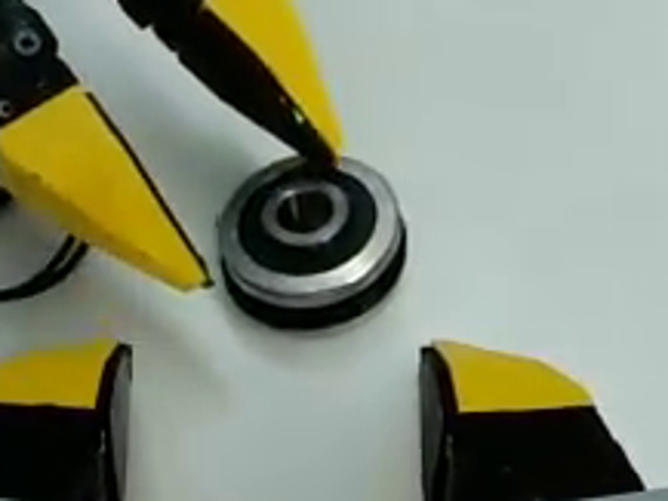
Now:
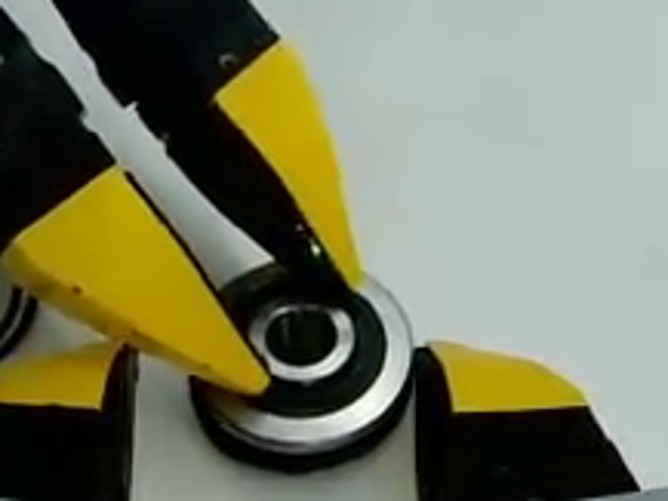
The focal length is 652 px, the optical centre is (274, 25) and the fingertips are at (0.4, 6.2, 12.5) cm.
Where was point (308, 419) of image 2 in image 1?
[313, 275]
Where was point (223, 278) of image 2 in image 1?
[243, 173]
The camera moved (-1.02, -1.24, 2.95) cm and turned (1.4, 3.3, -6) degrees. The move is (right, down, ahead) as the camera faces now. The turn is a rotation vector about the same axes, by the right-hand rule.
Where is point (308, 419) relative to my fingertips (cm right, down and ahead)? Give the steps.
In image 1: (313, 275)
Lens distortion: too large to triangulate
Depth ~ 9.7 cm
Right of the camera ~ 0.6 cm
Down from the camera ~ 6.8 cm
From the fingertips = (right, down, depth) - fingertips = (0.6, 6.8, 9.7) - (0.4, 6.2, 12.5) = (0.2, 0.6, -2.8) cm
Between the fingers? maybe
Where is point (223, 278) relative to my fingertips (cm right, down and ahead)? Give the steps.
In image 1: (243, 173)
Lens distortion: too large to triangulate
Depth ~ 14.3 cm
Right of the camera ~ -1.2 cm
Down from the camera ~ 5.9 cm
From the fingertips = (right, down, depth) - fingertips = (-1.2, 5.9, 14.3) - (0.4, 6.2, 12.5) = (-1.6, -0.3, 1.8) cm
Between the fingers? no
